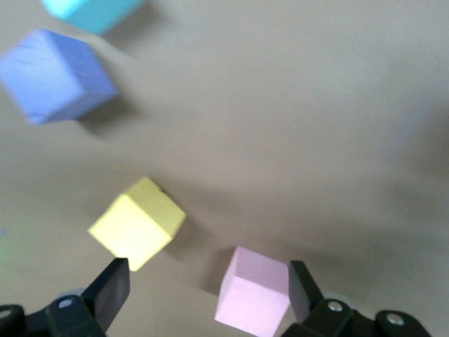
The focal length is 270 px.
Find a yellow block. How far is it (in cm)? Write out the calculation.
Pixel: (137, 224)
Opposite edges: (111, 252), (167, 196)
Span in pixels = sqrt((167 - 111)^2 + (252 - 196)^2) = 79 px
True span ≈ 7.9 cm
Depth = focal length * true span / span in pixels = 270 * 7.9 / 79 = 27.0 cm
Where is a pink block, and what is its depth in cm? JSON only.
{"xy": [254, 294], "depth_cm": 26.1}
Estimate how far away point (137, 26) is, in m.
0.264
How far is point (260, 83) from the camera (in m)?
0.267
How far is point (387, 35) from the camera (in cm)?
24.6
